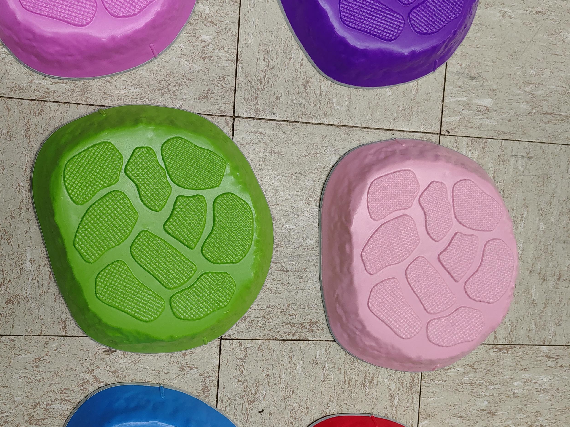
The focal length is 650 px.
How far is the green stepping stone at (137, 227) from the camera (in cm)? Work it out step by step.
Edge pixels: (151, 105), (151, 351)
True size ≈ 32.0 cm
Apparent size = 351 - 105 = 246 px
Distance = focal length · true size / apparent size = 650 · 32.0 / 246 = 84.6 cm
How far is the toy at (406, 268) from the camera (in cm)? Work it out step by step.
Edge pixels: (415, 139), (415, 371)
True size ≈ 32.8 cm
Apparent size = 371 - 139 = 232 px
Distance = focal length · true size / apparent size = 650 · 32.8 / 232 = 91.9 cm
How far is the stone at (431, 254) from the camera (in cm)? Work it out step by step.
Edge pixels: (418, 140), (418, 370)
True size ≈ 32.5 cm
Apparent size = 370 - 140 = 230 px
Distance = focal length · true size / apparent size = 650 · 32.5 / 230 = 91.8 cm
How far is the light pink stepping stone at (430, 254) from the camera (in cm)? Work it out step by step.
Edge pixels: (417, 139), (417, 370)
True size ≈ 32.6 cm
Apparent size = 370 - 139 = 231 px
Distance = focal length · true size / apparent size = 650 · 32.6 / 231 = 91.7 cm
